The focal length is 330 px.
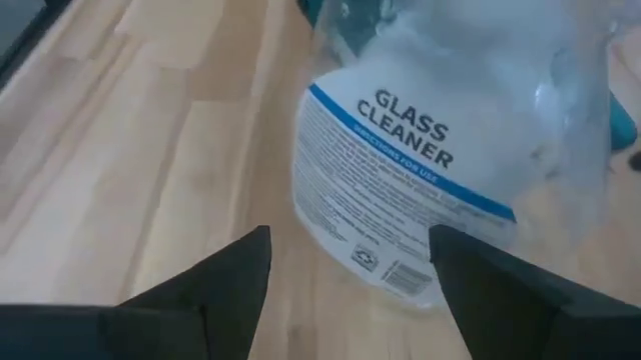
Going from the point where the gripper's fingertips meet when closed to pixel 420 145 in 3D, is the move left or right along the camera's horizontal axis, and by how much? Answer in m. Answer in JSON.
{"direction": "right", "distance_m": 0.021}

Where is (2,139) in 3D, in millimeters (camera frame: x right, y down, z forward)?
(-219, -29, 220)

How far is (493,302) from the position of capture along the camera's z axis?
74mm

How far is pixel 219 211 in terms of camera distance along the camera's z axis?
20.3 centimetres

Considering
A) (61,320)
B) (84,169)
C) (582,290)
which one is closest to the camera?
(61,320)

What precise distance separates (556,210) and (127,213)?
28.1 cm

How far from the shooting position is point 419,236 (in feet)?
0.396

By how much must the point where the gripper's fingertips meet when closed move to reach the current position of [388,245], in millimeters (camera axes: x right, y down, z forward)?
(15, 7, 19)

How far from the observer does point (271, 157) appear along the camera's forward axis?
8.97 inches

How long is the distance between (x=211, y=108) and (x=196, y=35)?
0.309ft

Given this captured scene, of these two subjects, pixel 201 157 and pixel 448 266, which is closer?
pixel 448 266

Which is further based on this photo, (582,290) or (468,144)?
(468,144)

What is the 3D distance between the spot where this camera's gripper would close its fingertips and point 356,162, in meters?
0.026

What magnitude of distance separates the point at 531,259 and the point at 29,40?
1.384ft

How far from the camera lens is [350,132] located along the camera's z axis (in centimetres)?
11.1

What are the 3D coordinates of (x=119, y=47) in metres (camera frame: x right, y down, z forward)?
(-0.175, -0.116, 0.277)

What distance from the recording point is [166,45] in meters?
0.283

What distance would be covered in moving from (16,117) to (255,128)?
0.559 ft

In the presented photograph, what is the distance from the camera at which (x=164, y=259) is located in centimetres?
18.5

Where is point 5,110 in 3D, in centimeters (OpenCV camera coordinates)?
(-22.9, -5.2, 23.3)

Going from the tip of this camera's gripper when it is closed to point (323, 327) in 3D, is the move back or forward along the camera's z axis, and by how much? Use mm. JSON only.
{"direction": "forward", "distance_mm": 63}

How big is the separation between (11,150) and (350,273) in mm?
238

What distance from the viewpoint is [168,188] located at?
0.209 m

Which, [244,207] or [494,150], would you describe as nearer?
[494,150]

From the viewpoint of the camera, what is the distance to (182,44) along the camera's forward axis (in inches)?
11.24

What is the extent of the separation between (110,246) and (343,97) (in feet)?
0.543

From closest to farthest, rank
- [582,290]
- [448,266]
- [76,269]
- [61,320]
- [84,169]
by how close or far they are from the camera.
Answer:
[61,320] < [582,290] < [448,266] < [76,269] < [84,169]
